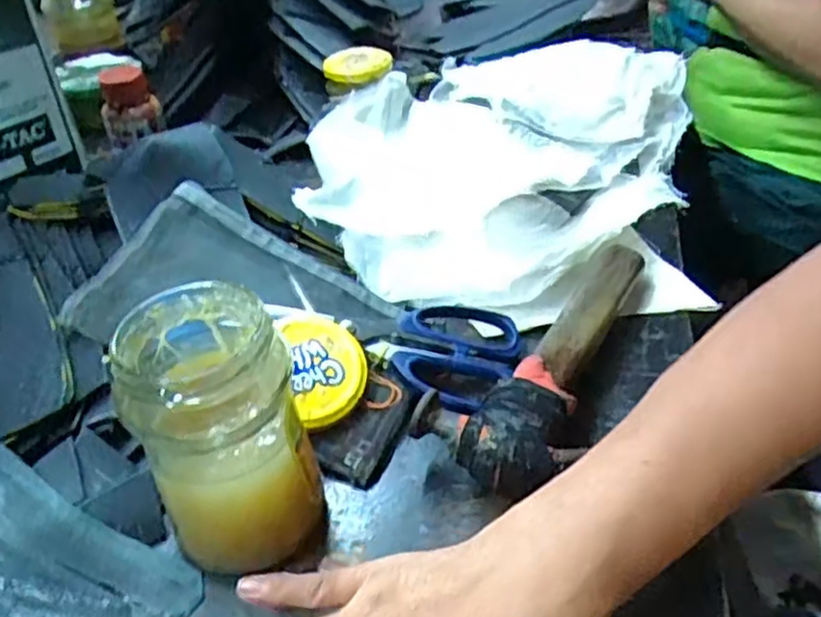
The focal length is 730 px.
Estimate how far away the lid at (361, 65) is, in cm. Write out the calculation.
Opposite edges: (322, 68), (393, 63)
Real size ≈ 6.2 cm
Apparent size = sqrt((393 - 322)^2 + (68 - 63)^2) = 71 px
Distance = focal length * real size / apparent size = 730 * 6.2 / 71 = 63.7 cm
